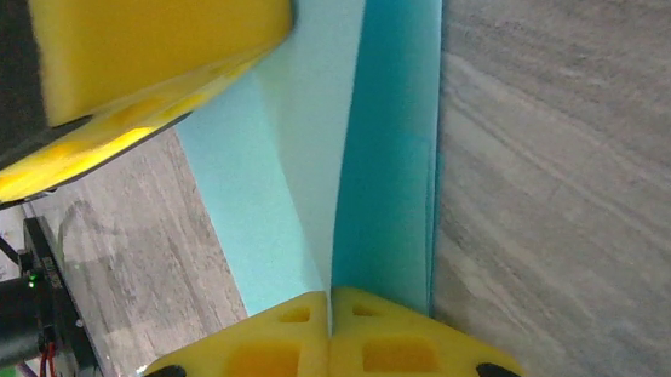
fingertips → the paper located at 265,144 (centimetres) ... 4.1
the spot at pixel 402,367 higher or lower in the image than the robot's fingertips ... lower
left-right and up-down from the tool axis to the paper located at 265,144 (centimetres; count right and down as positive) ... [-1.5, -2.2]
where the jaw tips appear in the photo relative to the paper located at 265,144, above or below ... below
